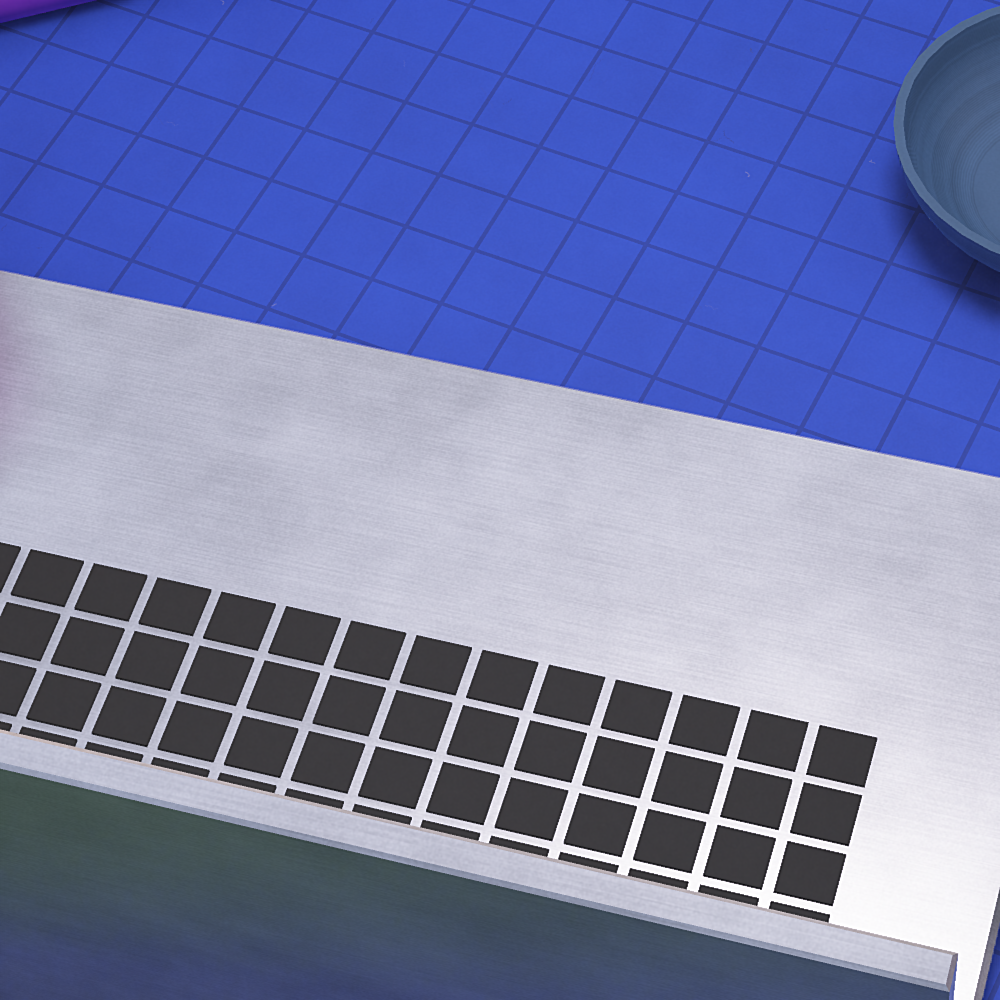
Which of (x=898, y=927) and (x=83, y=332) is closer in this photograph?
(x=898, y=927)

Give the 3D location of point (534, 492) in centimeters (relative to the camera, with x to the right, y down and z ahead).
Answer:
(1.0, -0.2, 100.7)

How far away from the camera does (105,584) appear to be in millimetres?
990

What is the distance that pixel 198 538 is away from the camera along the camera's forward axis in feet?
3.281

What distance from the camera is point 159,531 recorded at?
39.45 inches

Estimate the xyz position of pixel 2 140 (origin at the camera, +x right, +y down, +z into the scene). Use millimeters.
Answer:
(-157, -113, 1112)

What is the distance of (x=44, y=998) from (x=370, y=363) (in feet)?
0.781

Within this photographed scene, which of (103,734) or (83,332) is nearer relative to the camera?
(103,734)

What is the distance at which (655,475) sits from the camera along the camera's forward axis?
1.010 m

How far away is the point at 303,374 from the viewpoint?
1.035 metres

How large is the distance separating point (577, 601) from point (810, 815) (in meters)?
0.094

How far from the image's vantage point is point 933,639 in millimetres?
973

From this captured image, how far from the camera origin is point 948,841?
933 mm

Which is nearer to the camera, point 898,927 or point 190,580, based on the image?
point 898,927

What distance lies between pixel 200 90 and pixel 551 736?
0.279 meters

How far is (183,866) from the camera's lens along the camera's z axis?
0.739m

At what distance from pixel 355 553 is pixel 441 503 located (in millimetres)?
30

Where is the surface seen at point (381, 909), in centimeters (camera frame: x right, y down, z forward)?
(-2.4, 8.4, 72.8)

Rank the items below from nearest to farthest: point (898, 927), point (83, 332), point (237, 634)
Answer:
point (898, 927) < point (237, 634) < point (83, 332)

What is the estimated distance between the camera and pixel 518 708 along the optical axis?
0.962 meters

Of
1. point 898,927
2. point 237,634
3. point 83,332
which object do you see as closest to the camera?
point 898,927

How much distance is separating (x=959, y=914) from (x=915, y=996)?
0.240 m

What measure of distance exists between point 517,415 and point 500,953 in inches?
12.34
